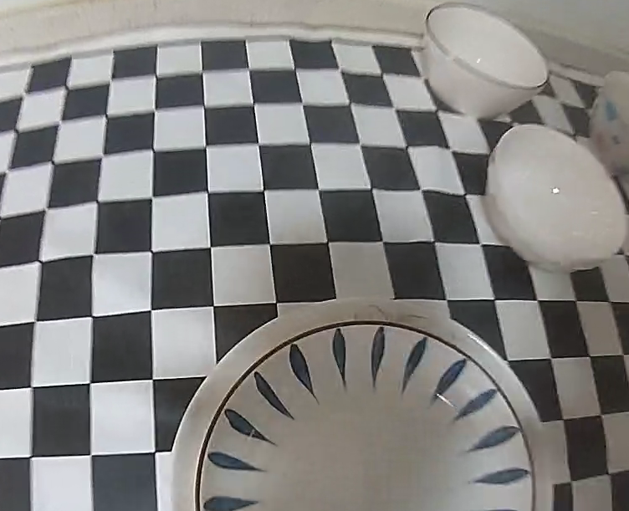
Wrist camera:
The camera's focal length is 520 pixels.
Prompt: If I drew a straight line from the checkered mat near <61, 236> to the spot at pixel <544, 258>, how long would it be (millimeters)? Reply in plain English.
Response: It's about 326 mm.

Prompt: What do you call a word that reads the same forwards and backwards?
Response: A palindrome

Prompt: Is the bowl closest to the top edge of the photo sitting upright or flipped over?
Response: It is sitting upright, with its open side facing up.

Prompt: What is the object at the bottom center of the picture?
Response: A plate with blue markings

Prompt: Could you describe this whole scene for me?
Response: Some pale dishes sit on a surface covered in a black and white checkered pattern. A large round plate with a ring of blue, petal-like marks is at the bottom, and white bowls are grouped toward the upper right. A plain, light-colored strip runs along the top edge.

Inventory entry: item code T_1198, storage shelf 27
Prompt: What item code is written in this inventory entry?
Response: The item code is T_1198.

